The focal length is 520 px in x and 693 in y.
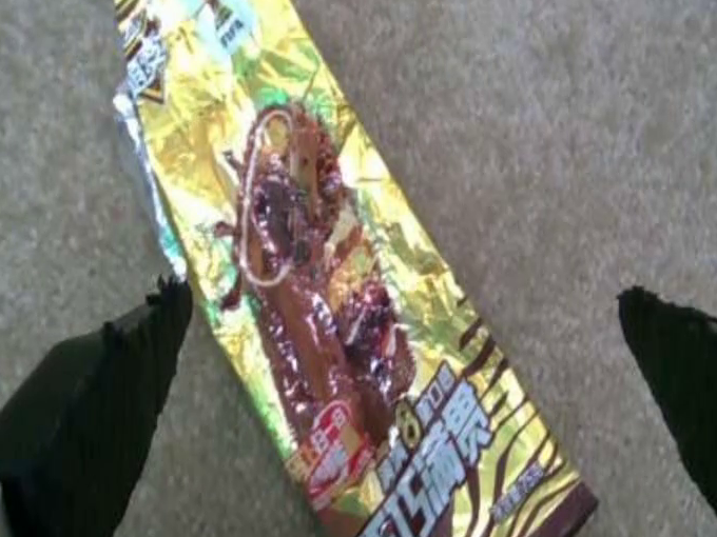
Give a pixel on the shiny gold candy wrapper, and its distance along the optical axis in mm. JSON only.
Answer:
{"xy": [323, 340], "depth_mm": 168}

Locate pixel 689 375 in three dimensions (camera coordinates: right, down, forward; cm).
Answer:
(6.5, 1.6, 9.8)

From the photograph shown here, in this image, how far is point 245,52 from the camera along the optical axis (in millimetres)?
179

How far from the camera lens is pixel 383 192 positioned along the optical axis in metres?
0.177

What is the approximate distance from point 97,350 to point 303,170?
3.90 inches

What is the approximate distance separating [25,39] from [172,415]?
0.377ft

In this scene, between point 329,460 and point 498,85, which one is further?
point 498,85

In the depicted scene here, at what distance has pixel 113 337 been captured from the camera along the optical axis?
9.2 cm

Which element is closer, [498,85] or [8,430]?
[8,430]

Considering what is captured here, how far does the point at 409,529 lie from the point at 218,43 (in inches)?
5.37

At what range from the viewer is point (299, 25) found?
0.590ft

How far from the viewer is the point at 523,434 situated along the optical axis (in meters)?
0.165

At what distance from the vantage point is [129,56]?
7.02 inches

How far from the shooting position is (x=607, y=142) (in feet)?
0.707

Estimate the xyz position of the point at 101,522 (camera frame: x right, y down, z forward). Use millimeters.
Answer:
(-42, 31, 82)

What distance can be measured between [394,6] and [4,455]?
0.187 metres

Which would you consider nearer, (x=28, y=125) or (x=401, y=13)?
(x=28, y=125)

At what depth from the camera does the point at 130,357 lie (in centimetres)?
9.4
